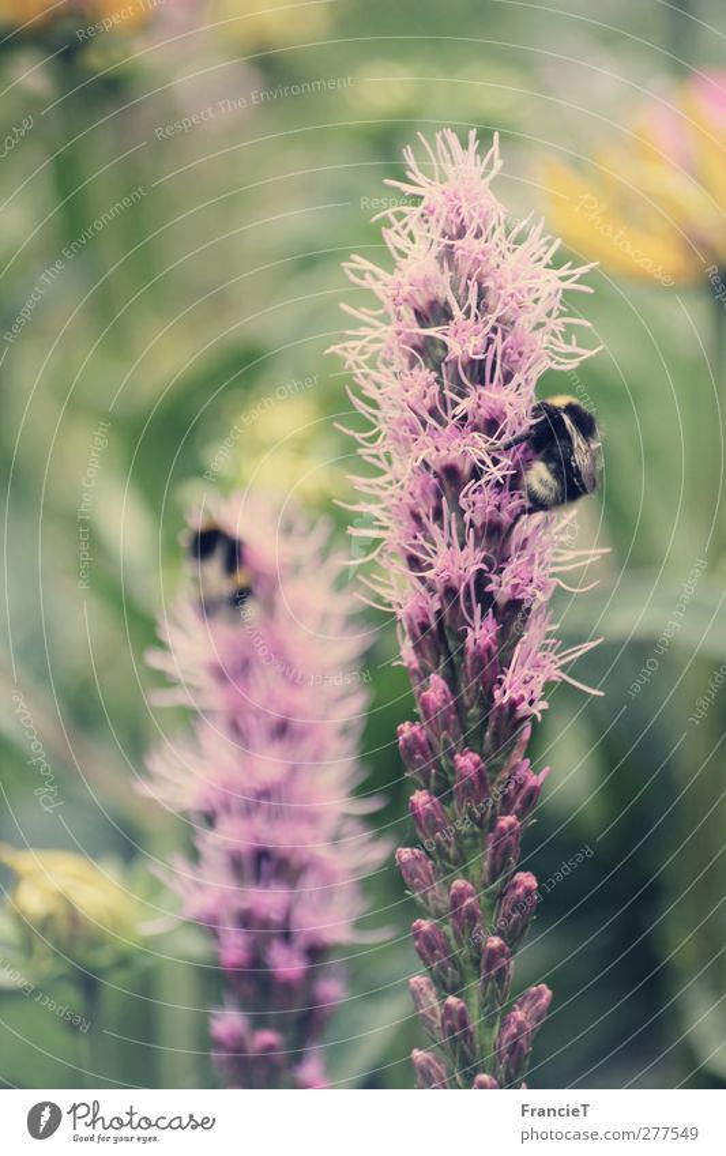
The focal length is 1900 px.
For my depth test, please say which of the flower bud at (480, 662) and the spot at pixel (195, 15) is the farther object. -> The more distant is the spot at pixel (195, 15).
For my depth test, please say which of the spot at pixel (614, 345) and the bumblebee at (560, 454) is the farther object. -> The more distant is the spot at pixel (614, 345).
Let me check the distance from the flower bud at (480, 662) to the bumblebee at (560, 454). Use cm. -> My estimate is 3.2 centimetres.
